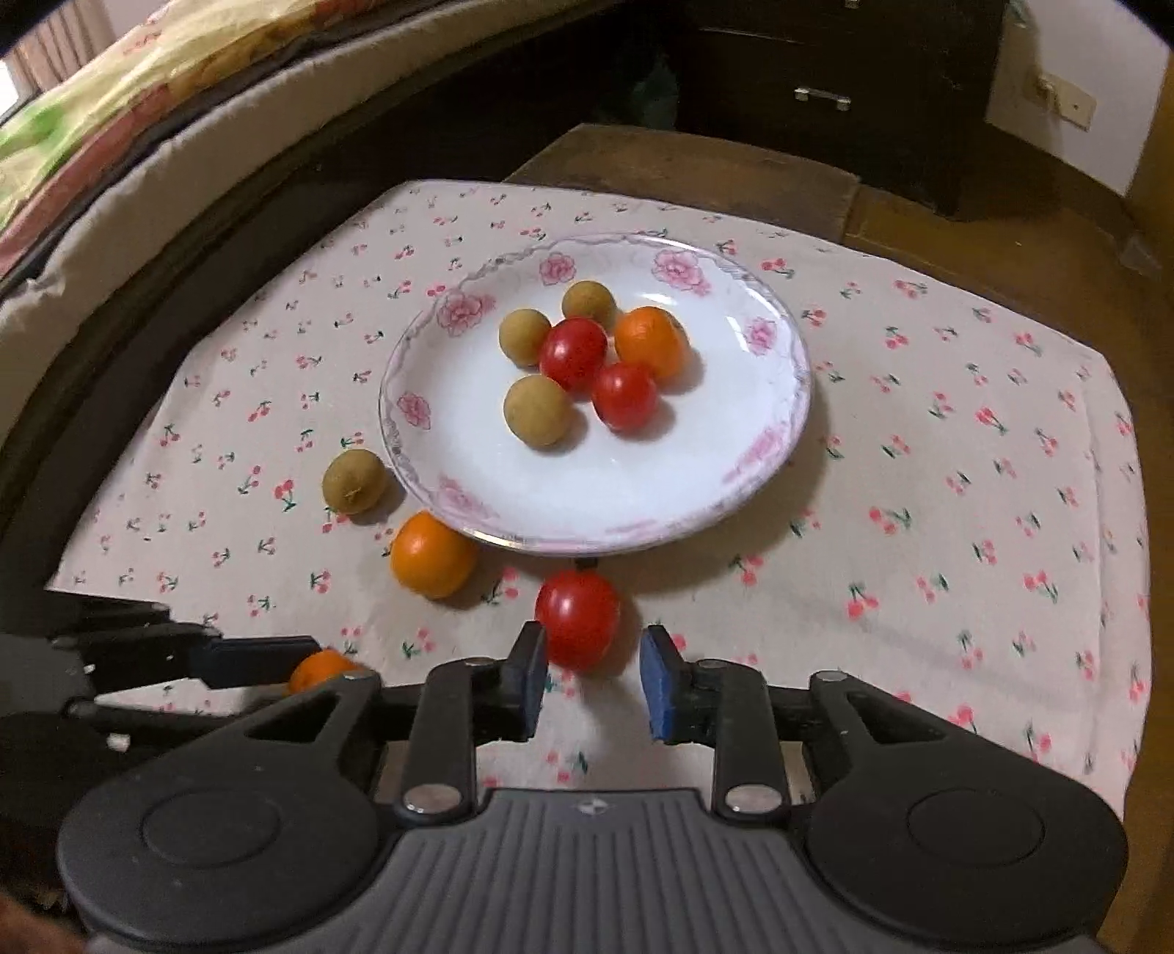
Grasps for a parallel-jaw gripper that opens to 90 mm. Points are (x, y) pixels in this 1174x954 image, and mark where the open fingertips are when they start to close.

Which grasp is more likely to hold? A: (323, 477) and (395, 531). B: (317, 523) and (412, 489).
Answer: A

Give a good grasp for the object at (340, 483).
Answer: [[321, 472], [389, 542]]

